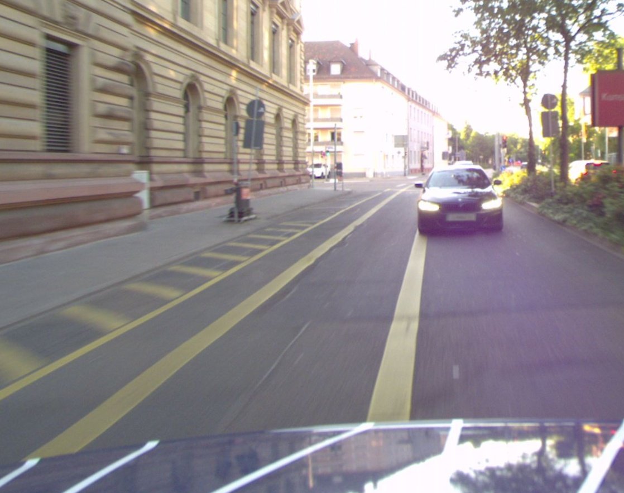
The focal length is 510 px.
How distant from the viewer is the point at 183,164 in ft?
57.6

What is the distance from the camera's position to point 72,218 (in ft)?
36.9

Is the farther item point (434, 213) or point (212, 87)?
point (212, 87)

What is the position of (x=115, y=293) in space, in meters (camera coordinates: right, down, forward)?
(-2.63, 0.59, 8.64)

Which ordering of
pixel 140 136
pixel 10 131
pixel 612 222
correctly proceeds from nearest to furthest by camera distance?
1. pixel 612 222
2. pixel 10 131
3. pixel 140 136

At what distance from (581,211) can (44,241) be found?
10611mm

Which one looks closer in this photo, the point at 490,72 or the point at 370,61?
the point at 490,72

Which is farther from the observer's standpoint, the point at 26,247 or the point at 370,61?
the point at 370,61

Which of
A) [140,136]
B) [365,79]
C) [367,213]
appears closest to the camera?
[140,136]

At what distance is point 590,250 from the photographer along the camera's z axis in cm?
808

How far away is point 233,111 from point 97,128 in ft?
35.1

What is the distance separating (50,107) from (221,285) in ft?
18.6

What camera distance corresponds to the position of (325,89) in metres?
58.5

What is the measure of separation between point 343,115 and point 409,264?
52.3m

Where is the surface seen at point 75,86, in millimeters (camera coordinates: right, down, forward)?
(-4475, -3263, 11481)

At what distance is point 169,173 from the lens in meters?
16.9

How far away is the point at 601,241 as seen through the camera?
819 centimetres

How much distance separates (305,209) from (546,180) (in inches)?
377

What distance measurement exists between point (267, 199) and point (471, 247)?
1623 centimetres

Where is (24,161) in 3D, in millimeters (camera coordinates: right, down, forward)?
(-4632, -1553, 10272)

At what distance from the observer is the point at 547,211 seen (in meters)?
12.7

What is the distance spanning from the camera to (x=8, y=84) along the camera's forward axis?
9779 mm

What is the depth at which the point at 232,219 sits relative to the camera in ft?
51.4
